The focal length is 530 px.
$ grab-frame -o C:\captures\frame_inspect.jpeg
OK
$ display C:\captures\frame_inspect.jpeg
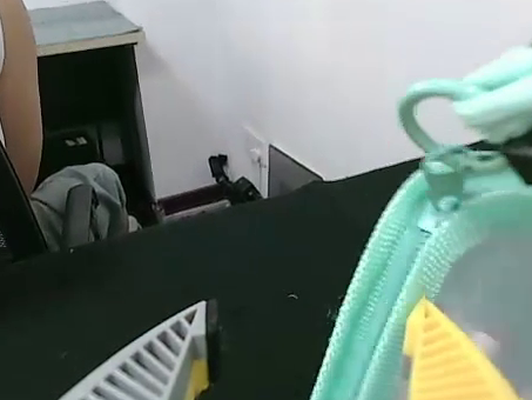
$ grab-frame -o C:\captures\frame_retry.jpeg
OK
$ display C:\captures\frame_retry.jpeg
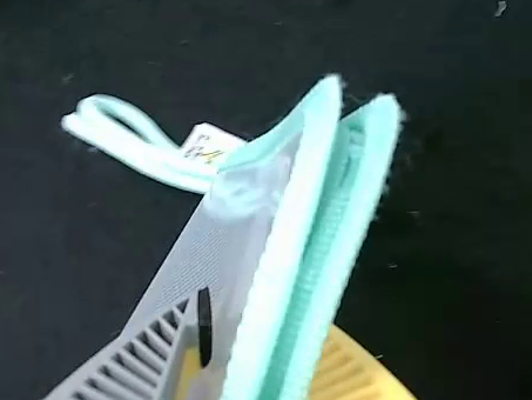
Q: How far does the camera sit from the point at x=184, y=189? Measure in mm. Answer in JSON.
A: {"answer_mm": 269}
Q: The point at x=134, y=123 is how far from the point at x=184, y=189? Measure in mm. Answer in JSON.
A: {"answer_mm": 52}
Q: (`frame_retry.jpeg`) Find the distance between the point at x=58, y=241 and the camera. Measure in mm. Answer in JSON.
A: {"answer_mm": 269}
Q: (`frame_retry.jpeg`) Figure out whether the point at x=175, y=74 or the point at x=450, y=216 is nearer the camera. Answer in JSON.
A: {"answer": "point at x=450, y=216"}
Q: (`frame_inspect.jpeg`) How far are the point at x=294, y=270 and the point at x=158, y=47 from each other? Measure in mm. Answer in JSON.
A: {"answer_mm": 1260}
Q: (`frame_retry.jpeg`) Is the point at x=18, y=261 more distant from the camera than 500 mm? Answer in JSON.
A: {"answer": false}
